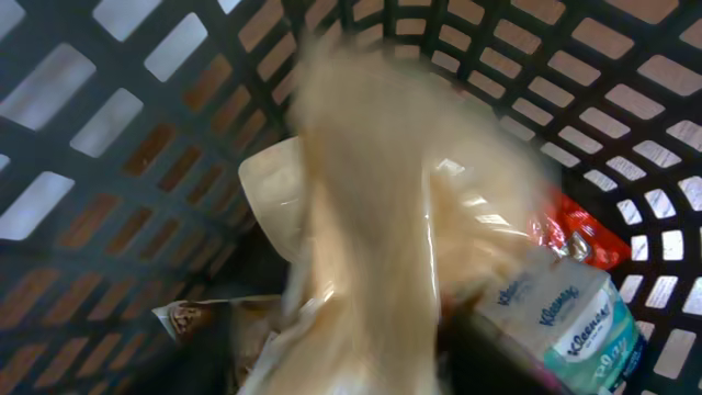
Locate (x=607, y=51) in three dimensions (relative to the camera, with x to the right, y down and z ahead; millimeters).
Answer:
(128, -74, 177)

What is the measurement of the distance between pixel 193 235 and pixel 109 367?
9.5 centimetres

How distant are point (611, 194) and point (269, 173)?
0.767 feet

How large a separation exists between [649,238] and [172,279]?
0.30 meters

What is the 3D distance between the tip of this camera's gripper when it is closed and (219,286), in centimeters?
19.0

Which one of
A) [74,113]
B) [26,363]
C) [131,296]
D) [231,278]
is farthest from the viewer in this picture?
[231,278]

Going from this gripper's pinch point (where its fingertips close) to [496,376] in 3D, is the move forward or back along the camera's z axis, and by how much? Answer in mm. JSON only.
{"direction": "back", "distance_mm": 31}

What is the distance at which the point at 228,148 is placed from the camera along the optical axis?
19.3 cm

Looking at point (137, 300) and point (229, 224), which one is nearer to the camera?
point (137, 300)

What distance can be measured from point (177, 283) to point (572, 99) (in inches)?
10.57

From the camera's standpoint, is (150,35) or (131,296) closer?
(150,35)

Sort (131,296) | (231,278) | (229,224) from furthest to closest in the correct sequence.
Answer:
(231,278) > (229,224) > (131,296)

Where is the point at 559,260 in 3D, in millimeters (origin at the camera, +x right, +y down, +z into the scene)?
(111, 33, 189)

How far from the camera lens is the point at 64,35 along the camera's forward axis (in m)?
0.10

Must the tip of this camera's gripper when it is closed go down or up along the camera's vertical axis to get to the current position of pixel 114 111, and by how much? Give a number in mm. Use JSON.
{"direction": "up", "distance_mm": 65}

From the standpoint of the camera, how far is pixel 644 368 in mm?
188

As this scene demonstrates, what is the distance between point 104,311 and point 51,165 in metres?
0.10

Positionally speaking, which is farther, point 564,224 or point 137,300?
point 564,224

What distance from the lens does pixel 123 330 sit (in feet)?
0.67

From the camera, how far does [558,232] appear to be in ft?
0.79

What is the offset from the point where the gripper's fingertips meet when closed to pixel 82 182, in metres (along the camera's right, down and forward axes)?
(-0.100, -0.040, 0.037)

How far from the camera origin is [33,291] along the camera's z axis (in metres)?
0.14

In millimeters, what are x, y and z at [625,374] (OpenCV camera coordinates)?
(142, 91, 182)

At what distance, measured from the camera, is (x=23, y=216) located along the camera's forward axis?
12.1cm

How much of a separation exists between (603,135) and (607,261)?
8.7cm

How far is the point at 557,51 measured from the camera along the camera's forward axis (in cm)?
19.4

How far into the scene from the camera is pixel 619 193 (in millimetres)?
242
